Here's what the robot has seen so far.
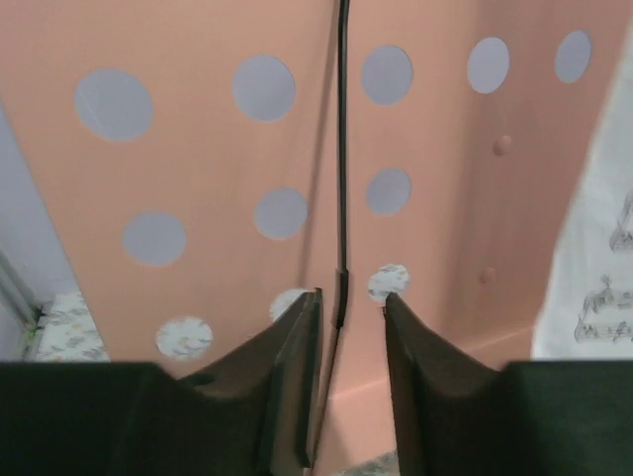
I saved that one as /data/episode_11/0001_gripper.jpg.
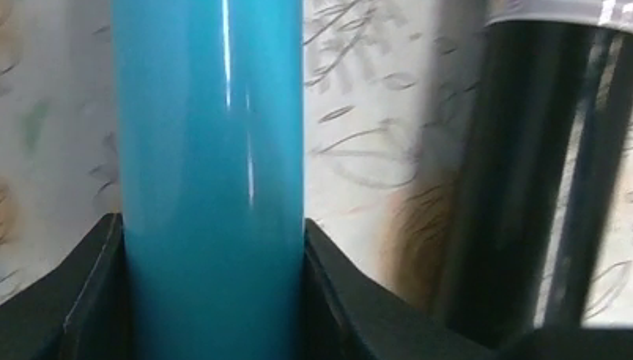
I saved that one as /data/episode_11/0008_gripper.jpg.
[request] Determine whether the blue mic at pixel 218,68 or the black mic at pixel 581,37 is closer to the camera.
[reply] blue mic
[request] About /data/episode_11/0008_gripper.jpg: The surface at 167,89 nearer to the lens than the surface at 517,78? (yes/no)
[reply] yes
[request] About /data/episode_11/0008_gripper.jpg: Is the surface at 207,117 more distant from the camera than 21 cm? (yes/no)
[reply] no
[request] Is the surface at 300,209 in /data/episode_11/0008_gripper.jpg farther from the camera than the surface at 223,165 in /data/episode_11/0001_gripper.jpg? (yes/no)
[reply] no
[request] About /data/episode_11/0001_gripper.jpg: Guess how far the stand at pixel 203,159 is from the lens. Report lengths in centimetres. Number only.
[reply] 13.9
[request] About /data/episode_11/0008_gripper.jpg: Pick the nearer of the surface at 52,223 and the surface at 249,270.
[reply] surface at 249,270
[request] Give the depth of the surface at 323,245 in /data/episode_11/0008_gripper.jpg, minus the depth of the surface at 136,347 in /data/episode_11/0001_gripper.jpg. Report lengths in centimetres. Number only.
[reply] -3.6
